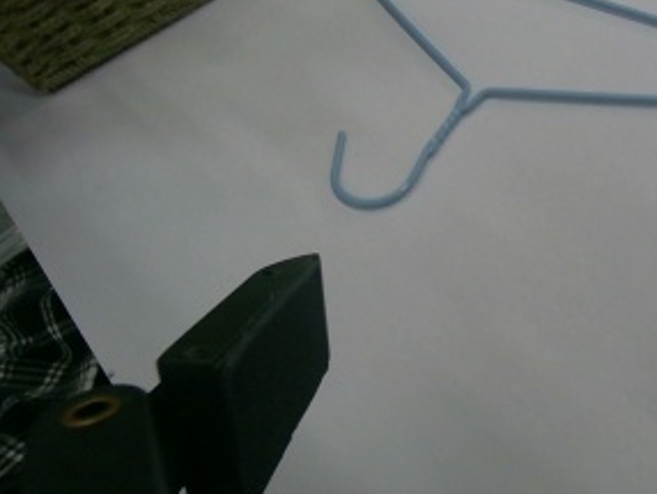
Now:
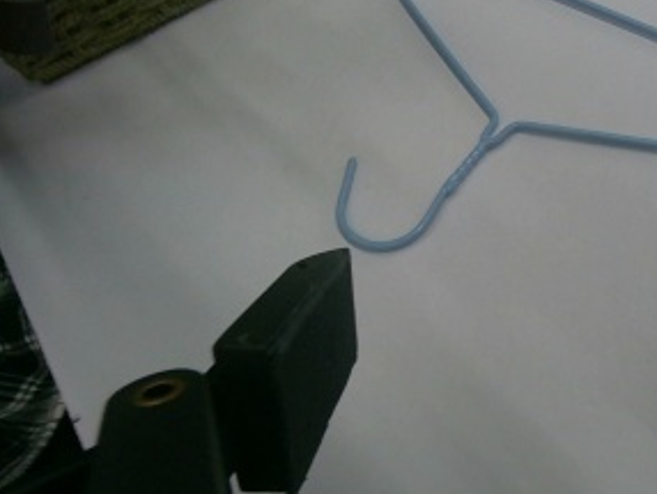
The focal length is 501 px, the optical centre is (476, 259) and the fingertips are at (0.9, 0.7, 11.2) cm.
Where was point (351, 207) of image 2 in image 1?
[344, 171]
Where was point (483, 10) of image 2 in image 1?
out of view
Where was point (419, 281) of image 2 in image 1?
[408, 230]
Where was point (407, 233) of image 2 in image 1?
[395, 190]
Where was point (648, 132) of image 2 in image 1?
[604, 88]
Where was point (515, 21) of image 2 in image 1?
[478, 4]
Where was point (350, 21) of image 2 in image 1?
[329, 16]
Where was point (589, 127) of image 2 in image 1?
[551, 88]
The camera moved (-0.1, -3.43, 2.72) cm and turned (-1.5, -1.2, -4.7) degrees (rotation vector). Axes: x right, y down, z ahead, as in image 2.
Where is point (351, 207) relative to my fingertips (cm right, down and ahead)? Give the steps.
Same point in image 1: (344, 171)
Lens distortion: small
Corrected for the turn = (344, 171) rotated by (1.5, 1.2, 4.7) degrees = (363, 148)
Parallax in y = 148 − 207 = -59 px
Pixels from centre = 148 − 259 = -111 px
Depth = (focal length × move down − pixels from centre × move ahead) ÷ parallax = (501 × (-3.43) − (-111) × 2.72) ÷ (-59) = (-1718.43 − (-301.92)) ÷ (-59) = -1416.51 ÷ (-59) = 24.0 cm
Right of the camera = (x − centre x) × depth ÷ focal length = (351 − 476) × 24.0 ÷ 501 = -6.0 cm
Down from the camera = (y − centre y) × depth ÷ focal length = (207 − 259) × 24.0 ÷ 501 = -2.5 cm
Offset = (right, down, depth) − fingertips = (-6.0, -2.5, 24.0) − (0.9, 0.7, 11.2) = (-6.9, -3.2, 12.8) cm
Between the fingers? no
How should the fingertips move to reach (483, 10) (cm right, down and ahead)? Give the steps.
Same point in image 1: out of view, so can't triangulate
Estimated depth ≈ 30.6 cm
Right of the camera = (x − centre x) × depth ÷ focal length = (483 − 476) × 30.6 ÷ 501 = 0.4 cm
Down from the camera = (y − centre y) × depth ÷ focal length = (10 − 259) × 30.6 ÷ 501 = -15.2 cm
Offset = (right, down, depth) − fingertips = (0.4, -15.2, 30.6) − (0.9, 0.7, 11.2) = (-0.5, -15.9, 19.4) cm
Between the fingers? no
